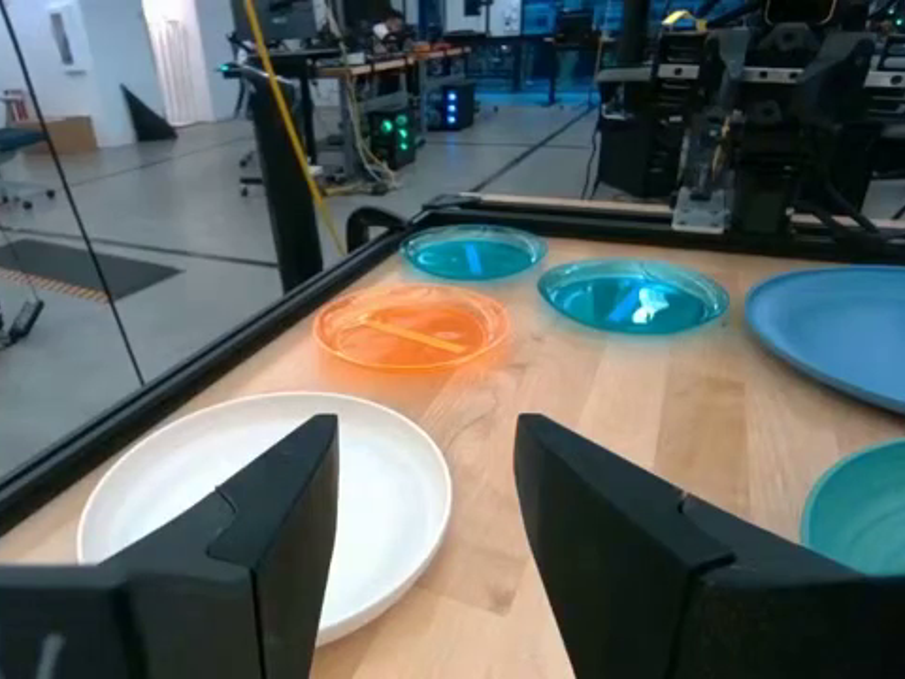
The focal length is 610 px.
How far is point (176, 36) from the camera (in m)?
6.454
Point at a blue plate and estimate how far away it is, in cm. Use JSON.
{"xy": [864, 323], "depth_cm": 47.1}
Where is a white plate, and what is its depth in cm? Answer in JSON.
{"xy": [394, 480], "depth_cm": 34.0}
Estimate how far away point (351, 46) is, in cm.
433.2
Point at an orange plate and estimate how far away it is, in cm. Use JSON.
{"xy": [408, 327], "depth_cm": 52.2}
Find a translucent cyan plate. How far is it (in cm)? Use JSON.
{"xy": [625, 295], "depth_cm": 54.7}
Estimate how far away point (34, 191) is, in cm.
496.3
